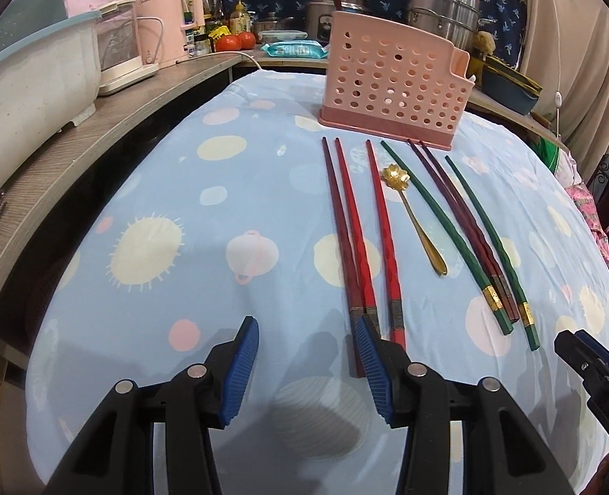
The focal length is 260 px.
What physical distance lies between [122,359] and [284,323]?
4.09 inches

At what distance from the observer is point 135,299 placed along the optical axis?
0.465 feet

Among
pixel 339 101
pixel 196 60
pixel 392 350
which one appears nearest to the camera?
pixel 392 350

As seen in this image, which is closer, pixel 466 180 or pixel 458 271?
pixel 458 271

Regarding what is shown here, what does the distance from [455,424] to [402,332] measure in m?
0.07

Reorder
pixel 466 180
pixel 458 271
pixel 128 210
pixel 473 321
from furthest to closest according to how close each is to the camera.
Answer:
pixel 466 180, pixel 128 210, pixel 458 271, pixel 473 321

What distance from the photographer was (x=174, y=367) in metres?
0.12

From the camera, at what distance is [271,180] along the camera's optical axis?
21.8 cm

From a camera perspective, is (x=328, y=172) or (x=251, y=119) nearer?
(x=328, y=172)

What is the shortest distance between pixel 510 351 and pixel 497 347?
0.01 m

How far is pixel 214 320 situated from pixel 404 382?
4.27 inches

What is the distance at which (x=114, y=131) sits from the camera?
0.22m

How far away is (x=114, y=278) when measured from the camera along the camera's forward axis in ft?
0.49

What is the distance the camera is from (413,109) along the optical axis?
0.26 m

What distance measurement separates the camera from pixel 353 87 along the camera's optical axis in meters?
0.26

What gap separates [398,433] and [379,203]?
0.556ft

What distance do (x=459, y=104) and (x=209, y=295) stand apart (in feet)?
1.14

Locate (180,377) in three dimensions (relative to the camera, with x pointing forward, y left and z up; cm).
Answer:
(7.0, 4.1, -4.2)

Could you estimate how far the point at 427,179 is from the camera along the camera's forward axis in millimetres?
241

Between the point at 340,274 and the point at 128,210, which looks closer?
the point at 340,274

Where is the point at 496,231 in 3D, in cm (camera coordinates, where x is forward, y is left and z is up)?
(20.1, -18.6, 1.6)

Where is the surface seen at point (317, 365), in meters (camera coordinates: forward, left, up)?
(0.127, -0.007, -0.063)

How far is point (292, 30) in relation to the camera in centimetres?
69.0
